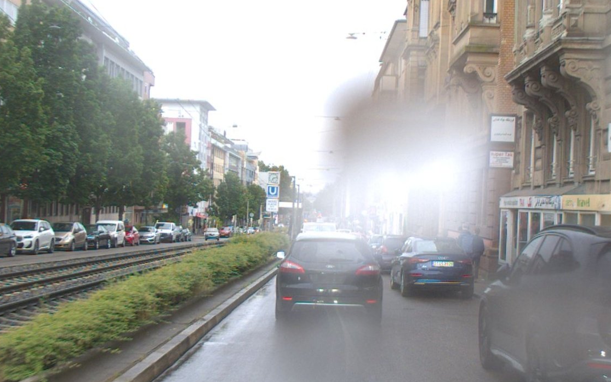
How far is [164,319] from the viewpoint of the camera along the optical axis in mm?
11705

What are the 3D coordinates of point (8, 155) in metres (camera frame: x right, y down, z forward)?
(-14.64, -1.66, 43.61)

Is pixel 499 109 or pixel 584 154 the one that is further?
pixel 499 109

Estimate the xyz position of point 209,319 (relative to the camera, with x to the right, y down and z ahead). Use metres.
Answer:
(-1.39, 1.77, 12.72)

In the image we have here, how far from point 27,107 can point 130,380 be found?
3848cm

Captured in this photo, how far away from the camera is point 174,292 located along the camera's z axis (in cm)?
1394

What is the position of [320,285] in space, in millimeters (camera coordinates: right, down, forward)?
(235, 1400, 13746)

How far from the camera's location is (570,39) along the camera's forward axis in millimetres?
18653

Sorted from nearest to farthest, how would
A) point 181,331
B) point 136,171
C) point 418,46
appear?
point 181,331
point 418,46
point 136,171

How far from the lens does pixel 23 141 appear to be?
42372 millimetres

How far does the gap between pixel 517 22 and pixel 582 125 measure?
455 centimetres

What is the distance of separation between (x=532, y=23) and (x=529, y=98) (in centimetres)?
227

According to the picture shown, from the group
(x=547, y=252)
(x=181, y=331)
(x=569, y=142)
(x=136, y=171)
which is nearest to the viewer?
(x=547, y=252)

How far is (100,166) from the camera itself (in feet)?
189

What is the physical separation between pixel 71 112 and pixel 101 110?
270 inches

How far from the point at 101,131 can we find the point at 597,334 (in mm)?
55099

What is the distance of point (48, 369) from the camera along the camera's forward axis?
22.6ft

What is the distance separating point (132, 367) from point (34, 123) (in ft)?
128

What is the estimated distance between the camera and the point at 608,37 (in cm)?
1841

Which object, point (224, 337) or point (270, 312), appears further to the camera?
point (270, 312)

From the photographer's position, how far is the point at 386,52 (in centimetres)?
7420

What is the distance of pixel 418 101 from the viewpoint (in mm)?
51603

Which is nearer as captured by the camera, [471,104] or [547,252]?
[547,252]
